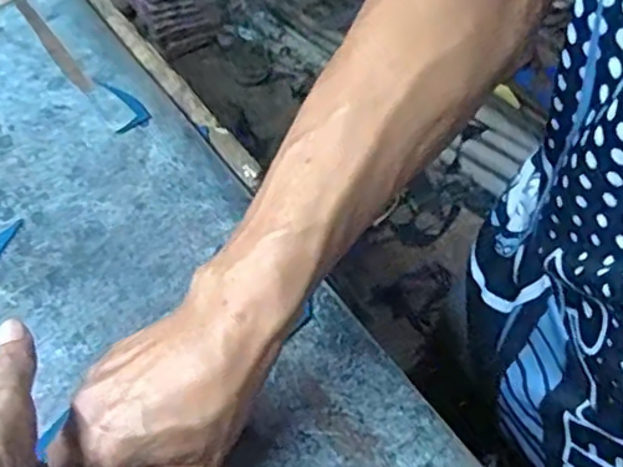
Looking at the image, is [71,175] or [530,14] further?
[71,175]

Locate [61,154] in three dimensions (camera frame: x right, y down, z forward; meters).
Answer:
(-0.192, -0.061, 0.535)

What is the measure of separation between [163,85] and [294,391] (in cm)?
28.6

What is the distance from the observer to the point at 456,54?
1.074 ft

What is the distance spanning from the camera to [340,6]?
194.0 centimetres

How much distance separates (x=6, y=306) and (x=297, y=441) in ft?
0.72

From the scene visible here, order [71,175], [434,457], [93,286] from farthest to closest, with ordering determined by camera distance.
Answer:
[71,175]
[93,286]
[434,457]

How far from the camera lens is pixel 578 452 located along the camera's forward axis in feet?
1.53

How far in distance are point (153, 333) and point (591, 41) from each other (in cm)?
24.4

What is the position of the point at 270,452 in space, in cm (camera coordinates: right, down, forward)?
(-2.4, 12.8, 40.3)

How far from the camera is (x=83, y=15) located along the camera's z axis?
60.3cm

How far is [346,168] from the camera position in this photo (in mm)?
326

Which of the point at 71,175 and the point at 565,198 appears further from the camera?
the point at 71,175

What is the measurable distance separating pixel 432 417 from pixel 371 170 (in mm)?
163

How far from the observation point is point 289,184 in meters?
0.34

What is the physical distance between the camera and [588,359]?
37.2 centimetres

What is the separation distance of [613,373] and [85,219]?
0.36 metres

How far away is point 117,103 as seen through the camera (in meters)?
0.55

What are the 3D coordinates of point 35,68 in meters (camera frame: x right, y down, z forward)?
(-0.232, -0.138, 0.586)

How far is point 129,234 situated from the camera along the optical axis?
49.5 centimetres

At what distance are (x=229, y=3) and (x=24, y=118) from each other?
1.45 meters

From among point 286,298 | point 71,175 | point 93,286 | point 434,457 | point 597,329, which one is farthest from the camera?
point 71,175

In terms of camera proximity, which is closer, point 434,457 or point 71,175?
point 434,457
